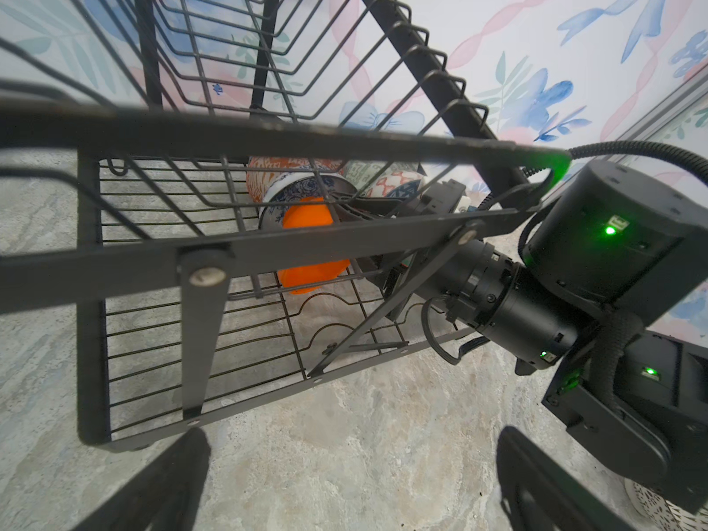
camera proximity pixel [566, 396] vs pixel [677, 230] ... Pixel [677, 230].
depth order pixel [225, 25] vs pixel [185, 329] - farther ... Pixel [225, 25].
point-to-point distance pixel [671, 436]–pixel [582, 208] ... 11.6 cm.
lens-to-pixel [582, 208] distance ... 14.9 cm.
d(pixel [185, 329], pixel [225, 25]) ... 37.8 cm.
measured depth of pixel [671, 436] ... 14.8 cm.
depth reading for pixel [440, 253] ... 12.8 cm.
